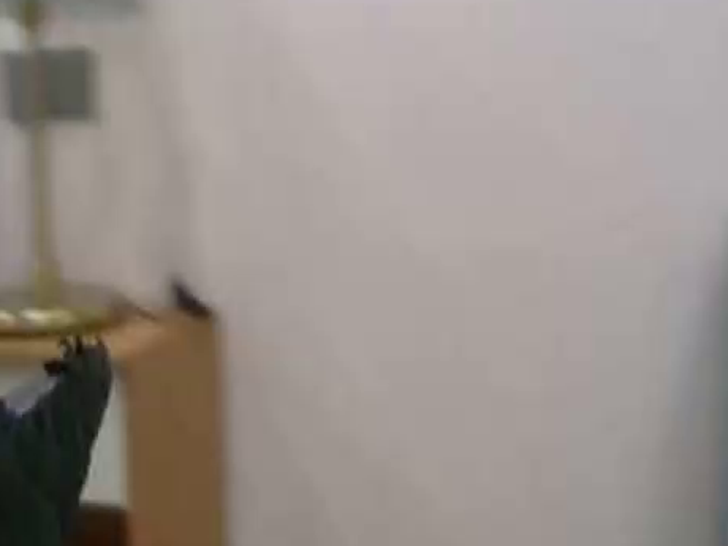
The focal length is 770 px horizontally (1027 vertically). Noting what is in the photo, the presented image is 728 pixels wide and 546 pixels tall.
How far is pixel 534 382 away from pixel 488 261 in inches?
6.54

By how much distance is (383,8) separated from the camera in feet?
4.12

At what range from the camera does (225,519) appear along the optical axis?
136.0cm

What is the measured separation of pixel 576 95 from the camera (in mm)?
1203

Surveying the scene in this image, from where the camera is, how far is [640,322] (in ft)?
3.97

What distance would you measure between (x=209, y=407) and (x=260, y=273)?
193 mm

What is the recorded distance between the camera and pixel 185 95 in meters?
1.34

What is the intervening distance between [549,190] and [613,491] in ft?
1.26

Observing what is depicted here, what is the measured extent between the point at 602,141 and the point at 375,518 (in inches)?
23.56

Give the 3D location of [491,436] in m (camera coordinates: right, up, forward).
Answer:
(0.213, -0.206, 1.272)

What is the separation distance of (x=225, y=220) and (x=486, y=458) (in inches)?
21.27

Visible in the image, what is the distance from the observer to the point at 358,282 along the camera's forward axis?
4.262 feet

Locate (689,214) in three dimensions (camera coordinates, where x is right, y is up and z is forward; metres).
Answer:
(0.497, 0.065, 1.182)

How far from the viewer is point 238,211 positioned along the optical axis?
1.33m

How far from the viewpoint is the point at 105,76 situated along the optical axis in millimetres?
1365

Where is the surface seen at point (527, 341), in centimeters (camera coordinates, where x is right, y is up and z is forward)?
(26.6, -8.5, 124.9)

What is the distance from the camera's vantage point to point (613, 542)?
1246mm

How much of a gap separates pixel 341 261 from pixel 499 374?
29.9cm
